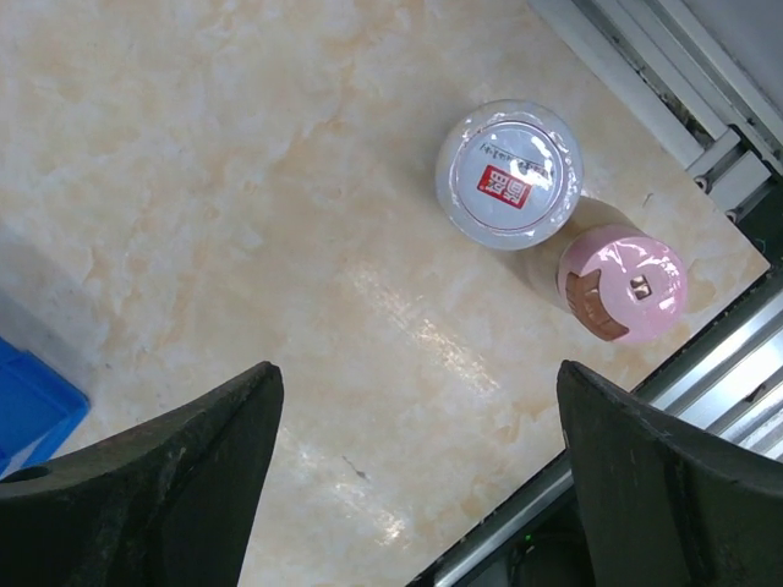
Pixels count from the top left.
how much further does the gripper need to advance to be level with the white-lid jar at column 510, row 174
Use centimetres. 9.8 cm
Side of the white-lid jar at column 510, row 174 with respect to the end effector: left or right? right
